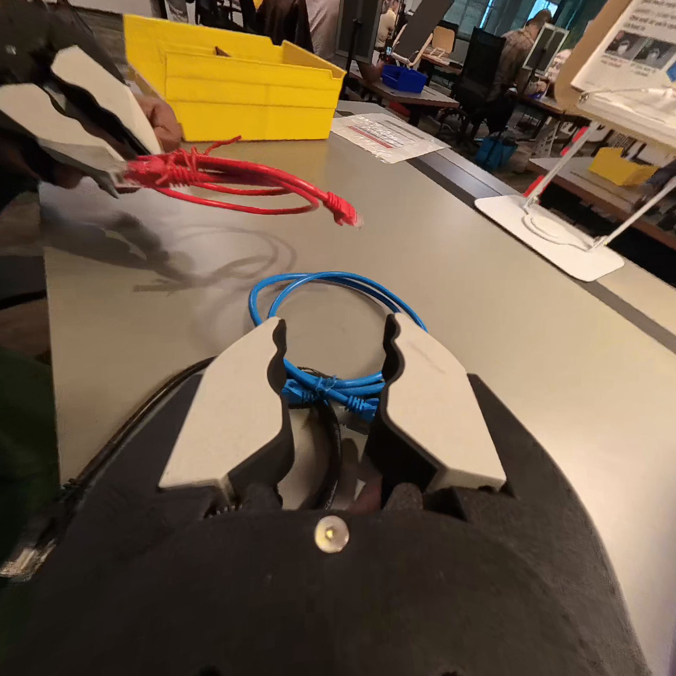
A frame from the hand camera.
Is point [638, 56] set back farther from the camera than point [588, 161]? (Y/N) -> N
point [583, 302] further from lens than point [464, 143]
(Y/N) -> N
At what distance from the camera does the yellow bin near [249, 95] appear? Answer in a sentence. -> The yellow bin near [249, 95] has a depth from the camera of 424 millimetres.
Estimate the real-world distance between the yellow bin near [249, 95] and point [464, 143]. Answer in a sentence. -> The 3D distance between the yellow bin near [249, 95] and point [464, 143] comes to 4567 millimetres.
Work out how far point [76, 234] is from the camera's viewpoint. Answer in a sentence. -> In this image, the depth of point [76, 234] is roughly 267 millimetres.
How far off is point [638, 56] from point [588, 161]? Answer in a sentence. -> The Euclidean distance from point [588, 161] to point [638, 56] measures 1828 millimetres.
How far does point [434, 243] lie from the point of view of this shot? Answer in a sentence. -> The range from the camera to point [434, 243] is 392 millimetres.
